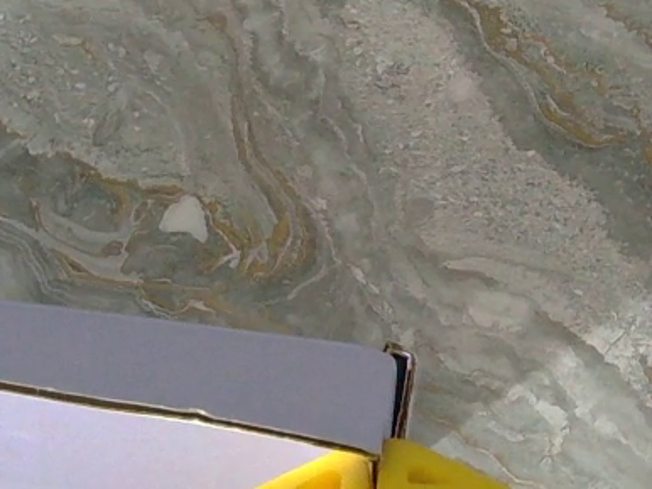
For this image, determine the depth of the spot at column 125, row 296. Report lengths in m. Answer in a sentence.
The depth of the spot at column 125, row 296 is 0.278 meters.

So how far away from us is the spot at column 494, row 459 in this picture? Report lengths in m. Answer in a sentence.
The camera is separated from the spot at column 494, row 459 by 0.242 meters.

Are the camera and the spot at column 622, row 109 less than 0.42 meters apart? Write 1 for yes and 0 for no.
1

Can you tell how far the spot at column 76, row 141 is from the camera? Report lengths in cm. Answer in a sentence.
The depth of the spot at column 76, row 141 is 29.6 centimeters.

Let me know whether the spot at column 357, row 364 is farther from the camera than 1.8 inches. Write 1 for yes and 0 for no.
1

